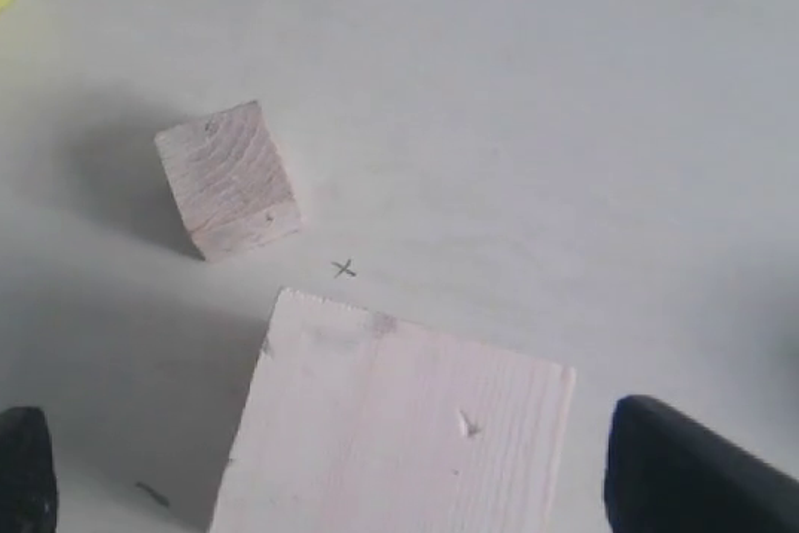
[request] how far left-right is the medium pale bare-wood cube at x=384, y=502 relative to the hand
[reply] Right by 0.015 metres
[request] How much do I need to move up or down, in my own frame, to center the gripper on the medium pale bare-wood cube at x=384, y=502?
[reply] Down by 0.049 metres
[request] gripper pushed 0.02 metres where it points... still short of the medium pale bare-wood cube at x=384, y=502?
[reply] Yes
